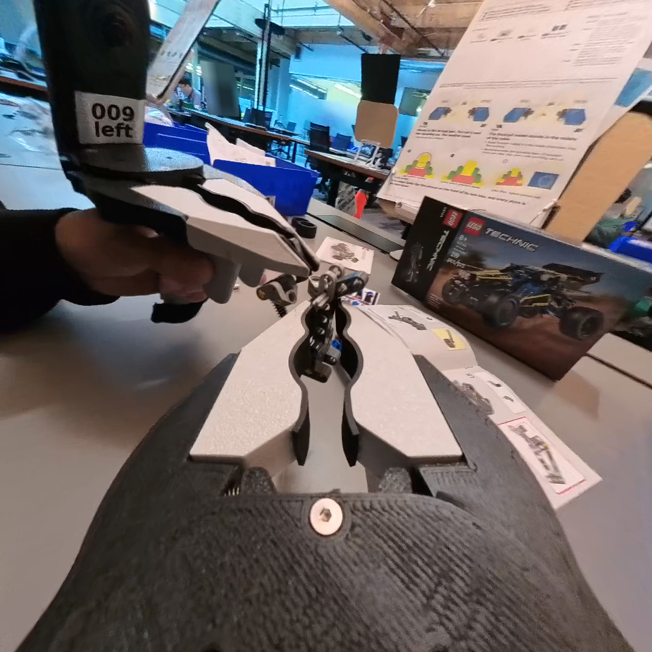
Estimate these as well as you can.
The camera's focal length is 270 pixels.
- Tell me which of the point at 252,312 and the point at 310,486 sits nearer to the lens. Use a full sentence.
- Comparing how far the point at 252,312 and the point at 310,486 are from the camera, the nearer is the point at 310,486.
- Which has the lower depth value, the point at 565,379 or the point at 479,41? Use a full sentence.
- Out of the point at 565,379 and the point at 479,41, closest to the camera is the point at 565,379.
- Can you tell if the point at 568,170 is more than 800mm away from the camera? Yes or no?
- No.
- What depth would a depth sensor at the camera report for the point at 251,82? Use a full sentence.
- The point at 251,82 appears at a camera distance of 4979mm.
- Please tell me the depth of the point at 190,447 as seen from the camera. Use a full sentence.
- The distance from the camera to the point at 190,447 comes out to 65mm.
